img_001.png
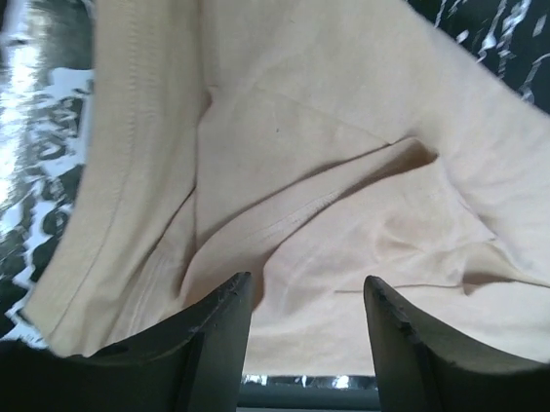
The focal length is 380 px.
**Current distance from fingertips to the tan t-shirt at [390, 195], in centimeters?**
Approximately 11.5 centimetres.

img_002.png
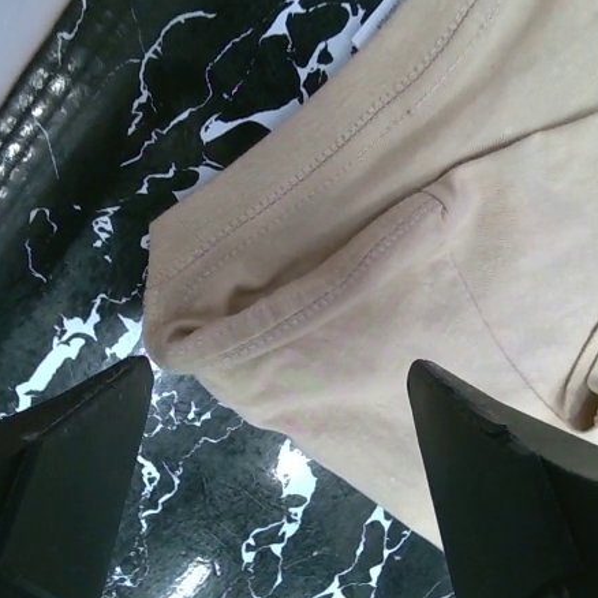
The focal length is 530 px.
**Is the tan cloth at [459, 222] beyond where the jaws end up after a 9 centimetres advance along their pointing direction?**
No.

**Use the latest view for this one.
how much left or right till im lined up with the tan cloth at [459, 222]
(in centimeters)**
Right by 6.1 centimetres.

